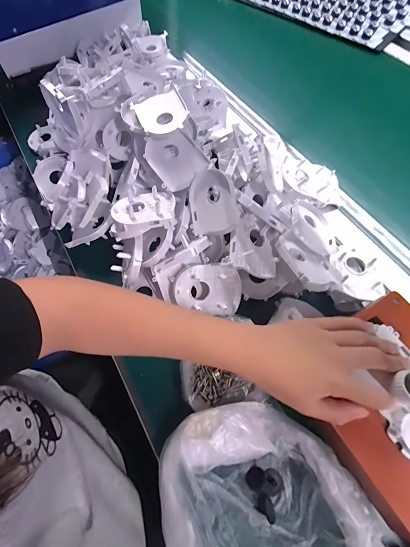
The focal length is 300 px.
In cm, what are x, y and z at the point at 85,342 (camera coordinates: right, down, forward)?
(-12.6, 6.7, 30.6)

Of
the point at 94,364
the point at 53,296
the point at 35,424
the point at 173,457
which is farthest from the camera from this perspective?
the point at 94,364

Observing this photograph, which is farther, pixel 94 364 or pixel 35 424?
pixel 94 364

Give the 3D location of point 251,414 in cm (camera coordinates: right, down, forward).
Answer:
(4.1, 13.5, 33.4)

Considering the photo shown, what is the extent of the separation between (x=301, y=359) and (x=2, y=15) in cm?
94.0

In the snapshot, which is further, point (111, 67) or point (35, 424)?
point (111, 67)

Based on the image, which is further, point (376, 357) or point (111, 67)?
point (111, 67)

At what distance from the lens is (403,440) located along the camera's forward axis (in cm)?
30.7

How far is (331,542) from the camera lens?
0.333 metres

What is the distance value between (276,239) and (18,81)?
602mm

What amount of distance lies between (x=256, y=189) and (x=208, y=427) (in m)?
0.308

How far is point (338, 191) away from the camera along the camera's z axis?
0.470 meters

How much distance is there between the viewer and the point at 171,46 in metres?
1.150

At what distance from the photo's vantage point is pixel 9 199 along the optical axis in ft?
2.245

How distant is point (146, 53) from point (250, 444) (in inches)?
25.71

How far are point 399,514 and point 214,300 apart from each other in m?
0.234

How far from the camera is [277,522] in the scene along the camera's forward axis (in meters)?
0.340

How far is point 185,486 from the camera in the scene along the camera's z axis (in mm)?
318

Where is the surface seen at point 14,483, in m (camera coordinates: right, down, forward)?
(-0.137, 0.144, 0.220)

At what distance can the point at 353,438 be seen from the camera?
0.317 metres

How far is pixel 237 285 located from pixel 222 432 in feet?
0.511

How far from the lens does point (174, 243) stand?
0.398m

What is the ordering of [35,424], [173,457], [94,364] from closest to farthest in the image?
[35,424], [173,457], [94,364]
